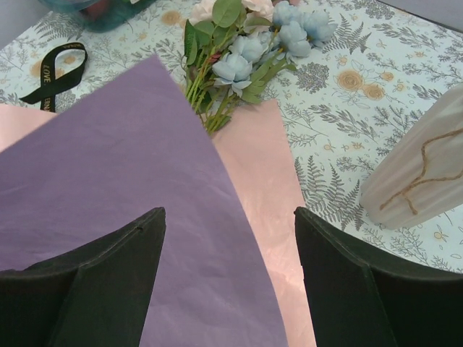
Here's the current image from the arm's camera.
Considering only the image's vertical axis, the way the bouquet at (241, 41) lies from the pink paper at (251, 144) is up.
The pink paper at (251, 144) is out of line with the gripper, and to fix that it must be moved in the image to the left.
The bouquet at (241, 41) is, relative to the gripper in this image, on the right.
